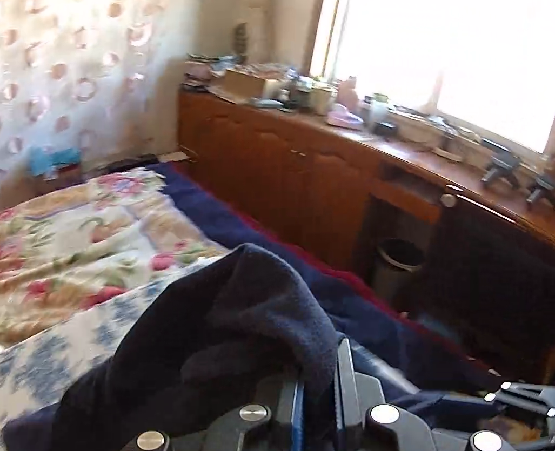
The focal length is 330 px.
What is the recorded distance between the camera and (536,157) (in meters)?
1.112

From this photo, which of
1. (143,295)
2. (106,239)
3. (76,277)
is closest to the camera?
(143,295)

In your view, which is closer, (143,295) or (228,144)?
(143,295)

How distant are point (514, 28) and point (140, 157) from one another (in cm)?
218.6

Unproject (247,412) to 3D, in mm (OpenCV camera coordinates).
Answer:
(-9, 47, 76)

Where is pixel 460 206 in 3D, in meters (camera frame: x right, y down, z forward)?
(0.400, -0.051, 0.657)

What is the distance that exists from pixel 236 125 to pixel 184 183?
57.0 cm

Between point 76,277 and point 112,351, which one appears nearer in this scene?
point 112,351

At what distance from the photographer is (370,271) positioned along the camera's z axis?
150.1 centimetres

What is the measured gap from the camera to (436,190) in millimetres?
1121

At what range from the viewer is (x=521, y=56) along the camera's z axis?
106.4 centimetres

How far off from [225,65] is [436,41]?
1157 mm

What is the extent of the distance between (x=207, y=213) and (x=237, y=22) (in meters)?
1.602

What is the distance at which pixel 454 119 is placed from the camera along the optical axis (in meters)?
1.370

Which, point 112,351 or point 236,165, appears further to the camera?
point 236,165

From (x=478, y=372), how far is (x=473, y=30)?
1474 mm

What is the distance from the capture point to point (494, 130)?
49.53 inches

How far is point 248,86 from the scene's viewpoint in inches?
65.41

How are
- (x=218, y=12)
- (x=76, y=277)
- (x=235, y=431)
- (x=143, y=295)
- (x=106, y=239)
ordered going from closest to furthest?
(x=235, y=431)
(x=143, y=295)
(x=76, y=277)
(x=106, y=239)
(x=218, y=12)

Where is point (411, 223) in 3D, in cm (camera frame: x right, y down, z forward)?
(61.9, -2.0, 146.5)

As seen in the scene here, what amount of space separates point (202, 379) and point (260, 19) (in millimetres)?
2132

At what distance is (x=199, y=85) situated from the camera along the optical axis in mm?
1892

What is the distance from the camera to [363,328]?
2.424 ft
